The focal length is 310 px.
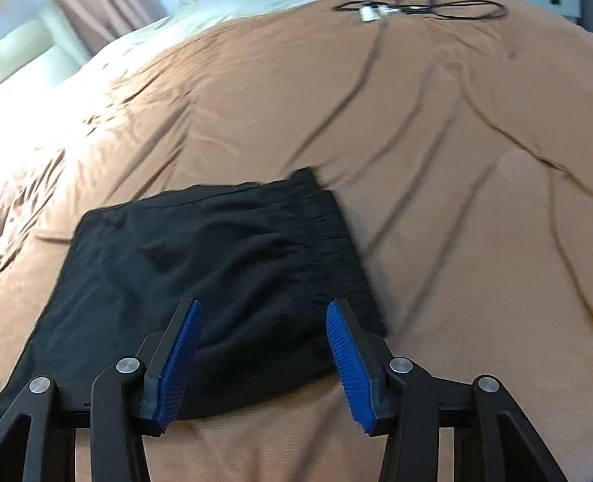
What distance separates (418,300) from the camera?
0.183 meters

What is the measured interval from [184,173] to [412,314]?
325 millimetres

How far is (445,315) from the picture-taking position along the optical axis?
0.170m

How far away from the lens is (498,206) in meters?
0.198

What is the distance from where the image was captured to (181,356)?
0.085 meters

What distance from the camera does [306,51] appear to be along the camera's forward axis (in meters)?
0.462

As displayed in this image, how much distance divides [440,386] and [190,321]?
8.0 cm

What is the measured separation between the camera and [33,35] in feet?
2.687

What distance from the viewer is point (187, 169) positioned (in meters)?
0.390

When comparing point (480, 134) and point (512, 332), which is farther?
point (480, 134)

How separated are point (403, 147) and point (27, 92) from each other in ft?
4.585

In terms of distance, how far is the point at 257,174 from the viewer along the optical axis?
327 mm

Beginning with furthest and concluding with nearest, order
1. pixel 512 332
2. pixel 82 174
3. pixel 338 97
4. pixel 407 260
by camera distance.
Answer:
pixel 82 174, pixel 338 97, pixel 407 260, pixel 512 332

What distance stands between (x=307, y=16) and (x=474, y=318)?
701 mm

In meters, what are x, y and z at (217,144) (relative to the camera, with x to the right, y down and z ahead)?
(-0.104, -0.129, 0.398)

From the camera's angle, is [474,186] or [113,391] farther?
[474,186]

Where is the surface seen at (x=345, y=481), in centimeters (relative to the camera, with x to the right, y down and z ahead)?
(3.2, 13.9, 14.1)

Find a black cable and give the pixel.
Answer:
[425,5]

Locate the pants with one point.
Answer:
(227, 275)
